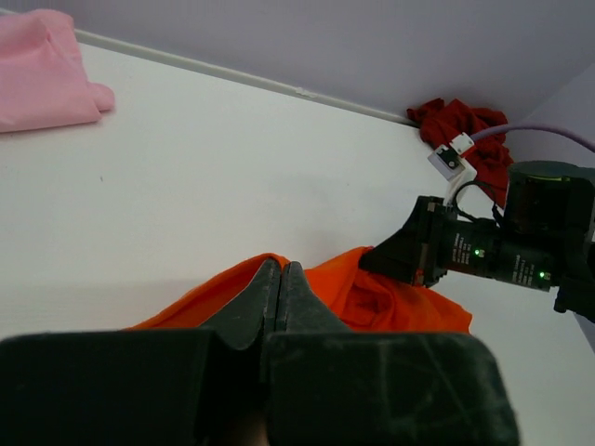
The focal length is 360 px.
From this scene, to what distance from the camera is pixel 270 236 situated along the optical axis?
48.8cm

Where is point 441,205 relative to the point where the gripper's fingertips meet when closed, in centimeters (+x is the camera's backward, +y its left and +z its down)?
(-22.6, -15.2, -3.9)

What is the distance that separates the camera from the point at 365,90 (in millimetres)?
733

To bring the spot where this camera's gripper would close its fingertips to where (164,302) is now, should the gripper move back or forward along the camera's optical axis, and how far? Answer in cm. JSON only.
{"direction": "forward", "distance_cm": 23.8}

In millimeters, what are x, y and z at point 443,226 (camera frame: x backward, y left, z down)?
(-381, -151, -2)

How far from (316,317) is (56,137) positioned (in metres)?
0.476

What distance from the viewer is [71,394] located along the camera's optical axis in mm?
31

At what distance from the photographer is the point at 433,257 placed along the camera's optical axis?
380 millimetres

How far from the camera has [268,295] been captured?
0.104 metres

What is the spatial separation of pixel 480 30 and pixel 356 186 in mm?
365

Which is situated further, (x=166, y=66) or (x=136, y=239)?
(x=166, y=66)

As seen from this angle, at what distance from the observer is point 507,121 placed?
83.8 centimetres

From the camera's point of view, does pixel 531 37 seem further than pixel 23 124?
Yes

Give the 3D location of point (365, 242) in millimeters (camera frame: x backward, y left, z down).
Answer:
(-554, -100, 22)

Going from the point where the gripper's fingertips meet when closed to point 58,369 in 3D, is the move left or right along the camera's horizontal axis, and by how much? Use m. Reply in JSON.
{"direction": "left", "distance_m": 0.016}

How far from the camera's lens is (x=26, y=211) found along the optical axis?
0.377 m

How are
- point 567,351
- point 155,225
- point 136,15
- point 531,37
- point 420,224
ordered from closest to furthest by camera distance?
1. point 420,224
2. point 155,225
3. point 136,15
4. point 567,351
5. point 531,37

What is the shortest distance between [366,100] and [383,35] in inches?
5.68

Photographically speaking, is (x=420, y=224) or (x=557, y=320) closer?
(x=420, y=224)

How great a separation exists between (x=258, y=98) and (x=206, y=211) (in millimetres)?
262

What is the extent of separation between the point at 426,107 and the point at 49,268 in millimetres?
734

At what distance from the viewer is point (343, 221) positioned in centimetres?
55.9

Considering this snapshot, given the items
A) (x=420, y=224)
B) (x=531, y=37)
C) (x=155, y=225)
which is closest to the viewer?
(x=420, y=224)

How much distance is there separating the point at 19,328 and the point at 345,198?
440 mm

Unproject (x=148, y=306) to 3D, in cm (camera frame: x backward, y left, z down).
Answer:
(-37.8, 15.8, 8.1)

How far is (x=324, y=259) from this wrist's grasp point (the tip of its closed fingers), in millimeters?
358

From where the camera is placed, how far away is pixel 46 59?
45.5 centimetres
